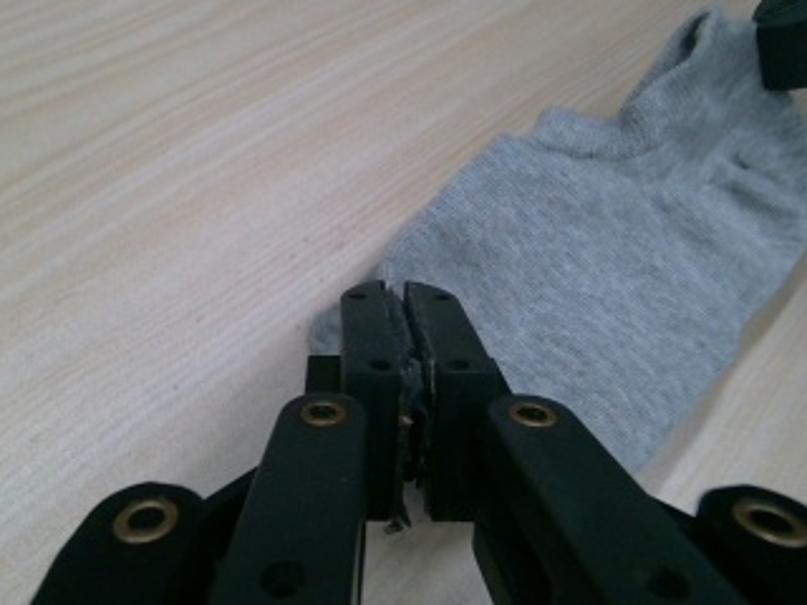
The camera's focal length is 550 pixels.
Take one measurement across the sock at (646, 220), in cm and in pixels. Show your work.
Actual size ≈ 8.5 cm
Edge pixels: (534, 126), (756, 312)
Size in the image = √((756 - 534)² + (312 - 126)²) = 290 px
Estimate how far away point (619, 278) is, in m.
0.141
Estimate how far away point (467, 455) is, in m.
0.077
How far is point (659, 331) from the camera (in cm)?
13.2
